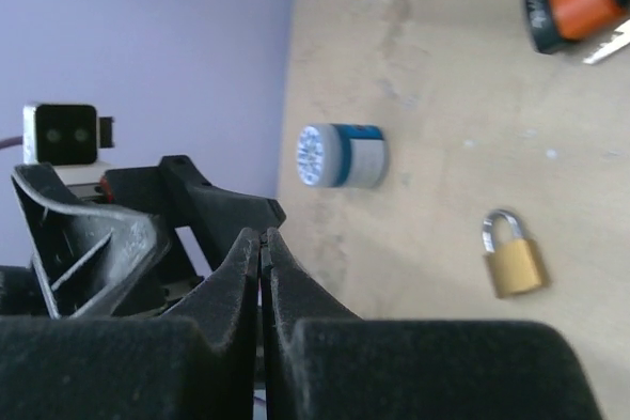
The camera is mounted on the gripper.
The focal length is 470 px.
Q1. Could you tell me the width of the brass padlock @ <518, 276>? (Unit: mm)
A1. About 35 mm

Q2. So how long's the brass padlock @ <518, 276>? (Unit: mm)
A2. About 60 mm

